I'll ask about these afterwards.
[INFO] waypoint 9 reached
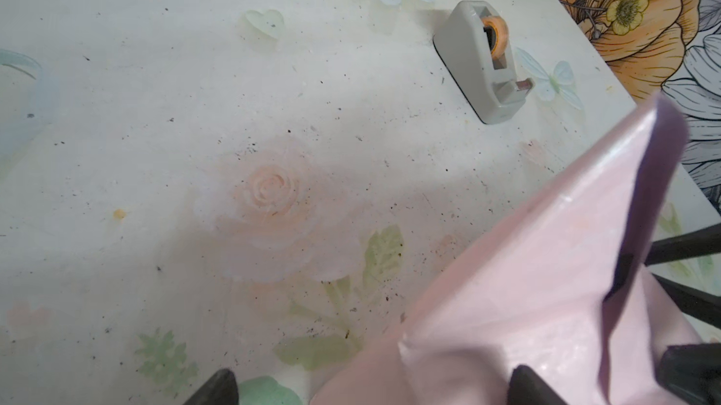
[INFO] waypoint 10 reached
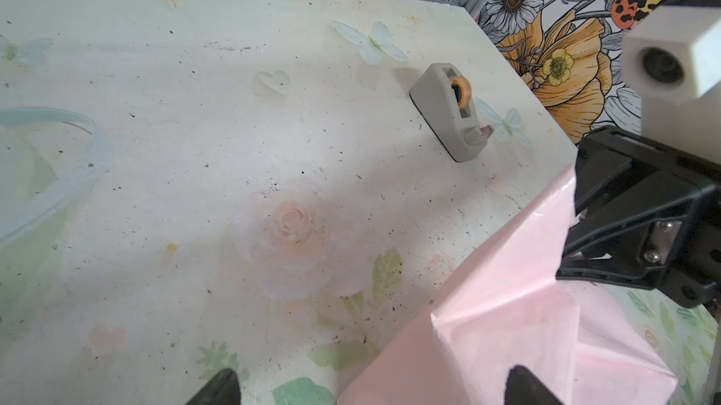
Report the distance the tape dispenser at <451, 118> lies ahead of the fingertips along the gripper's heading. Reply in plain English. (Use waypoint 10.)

0.35 meters.

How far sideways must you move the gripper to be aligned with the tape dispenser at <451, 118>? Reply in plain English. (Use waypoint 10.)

My estimate is 0.10 meters right.

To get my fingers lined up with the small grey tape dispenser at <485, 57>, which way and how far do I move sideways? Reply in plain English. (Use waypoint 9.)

It's 0.12 meters right.

